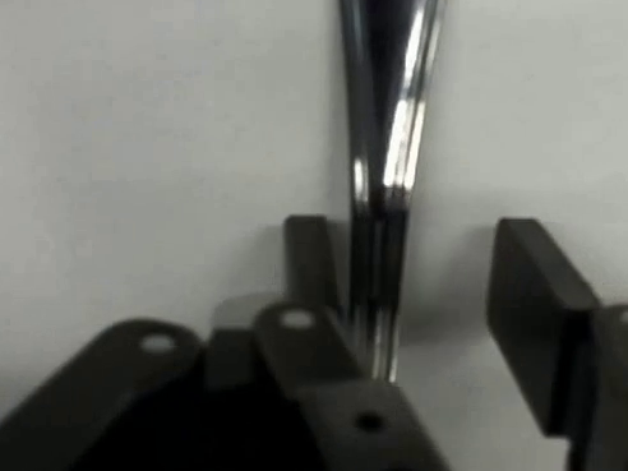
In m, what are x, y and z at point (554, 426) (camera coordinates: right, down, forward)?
(0.036, 0.029, 0.145)

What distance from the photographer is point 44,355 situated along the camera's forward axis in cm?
18.1

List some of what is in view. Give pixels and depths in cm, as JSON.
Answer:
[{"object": "metal spoon", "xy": [388, 65], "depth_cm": 16.5}]

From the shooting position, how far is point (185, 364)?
11.5 centimetres

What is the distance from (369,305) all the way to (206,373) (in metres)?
0.064

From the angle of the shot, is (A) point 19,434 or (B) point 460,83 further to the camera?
(B) point 460,83

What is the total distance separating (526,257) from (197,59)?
0.065 metres

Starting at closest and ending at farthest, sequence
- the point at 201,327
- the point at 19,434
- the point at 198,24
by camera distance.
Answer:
the point at 19,434 < the point at 198,24 < the point at 201,327

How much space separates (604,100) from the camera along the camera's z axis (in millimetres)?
171

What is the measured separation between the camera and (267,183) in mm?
172

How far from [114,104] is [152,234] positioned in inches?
1.01

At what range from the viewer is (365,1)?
16.0 centimetres

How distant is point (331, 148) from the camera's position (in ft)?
0.558

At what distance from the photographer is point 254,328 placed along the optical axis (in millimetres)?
128

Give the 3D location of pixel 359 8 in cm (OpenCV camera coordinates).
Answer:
(0.8, -3.9, 16.0)

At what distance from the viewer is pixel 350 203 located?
0.569 ft

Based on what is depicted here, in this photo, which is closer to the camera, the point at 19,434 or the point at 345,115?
the point at 19,434
